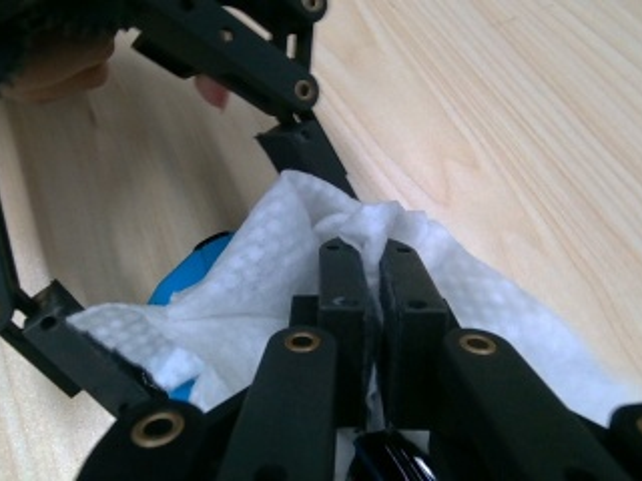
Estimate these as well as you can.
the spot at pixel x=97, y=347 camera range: 9.2 cm
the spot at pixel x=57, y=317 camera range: 9.2 cm
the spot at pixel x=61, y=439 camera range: 11.7 cm
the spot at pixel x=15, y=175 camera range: 15.4 cm
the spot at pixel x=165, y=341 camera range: 8.5 cm
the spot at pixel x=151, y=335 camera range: 8.5 cm
